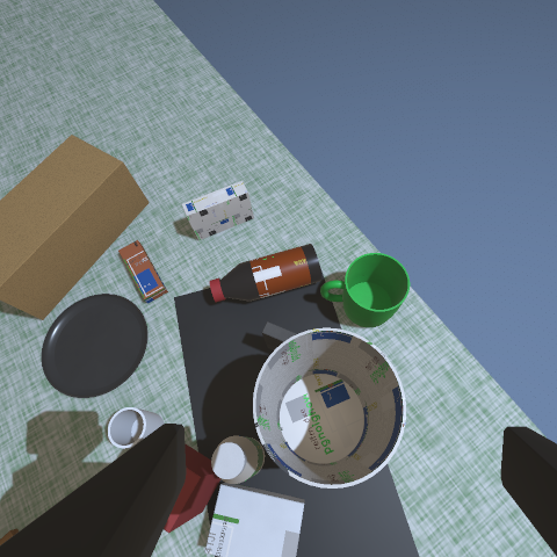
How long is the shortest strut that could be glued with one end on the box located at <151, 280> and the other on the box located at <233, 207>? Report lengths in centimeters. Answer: 7.5 cm
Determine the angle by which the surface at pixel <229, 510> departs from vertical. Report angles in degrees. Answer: 90°
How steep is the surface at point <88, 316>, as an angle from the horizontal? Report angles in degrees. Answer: 0°
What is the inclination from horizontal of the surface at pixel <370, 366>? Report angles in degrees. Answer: 88°
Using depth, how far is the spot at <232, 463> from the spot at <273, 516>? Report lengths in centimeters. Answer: 10.1 cm
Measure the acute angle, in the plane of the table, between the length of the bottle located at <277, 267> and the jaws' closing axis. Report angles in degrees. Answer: 17°
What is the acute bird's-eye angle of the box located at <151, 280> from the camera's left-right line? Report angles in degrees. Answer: 58°
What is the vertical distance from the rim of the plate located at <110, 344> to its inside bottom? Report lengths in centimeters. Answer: 0.9 cm
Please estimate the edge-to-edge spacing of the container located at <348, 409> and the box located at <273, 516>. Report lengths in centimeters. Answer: 3.5 cm
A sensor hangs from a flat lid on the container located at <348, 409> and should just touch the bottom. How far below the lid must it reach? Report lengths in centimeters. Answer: 16.9 cm
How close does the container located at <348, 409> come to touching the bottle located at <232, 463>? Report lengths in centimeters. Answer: 2.1 cm
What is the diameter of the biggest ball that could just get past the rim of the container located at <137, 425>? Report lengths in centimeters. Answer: 3.6 cm
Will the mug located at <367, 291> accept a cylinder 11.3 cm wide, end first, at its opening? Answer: no
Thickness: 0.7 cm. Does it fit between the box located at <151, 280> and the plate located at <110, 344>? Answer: yes
